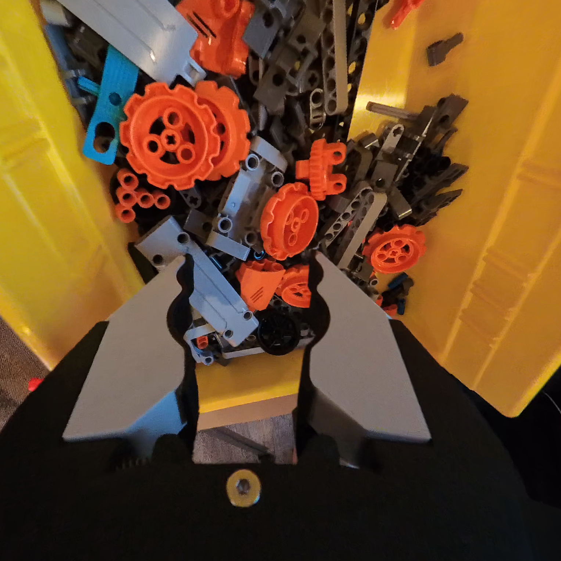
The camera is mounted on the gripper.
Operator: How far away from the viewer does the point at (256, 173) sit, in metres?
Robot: 0.15m.
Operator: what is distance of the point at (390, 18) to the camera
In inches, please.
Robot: 6in.
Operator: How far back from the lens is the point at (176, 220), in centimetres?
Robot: 15cm.
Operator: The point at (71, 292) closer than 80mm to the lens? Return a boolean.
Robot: False
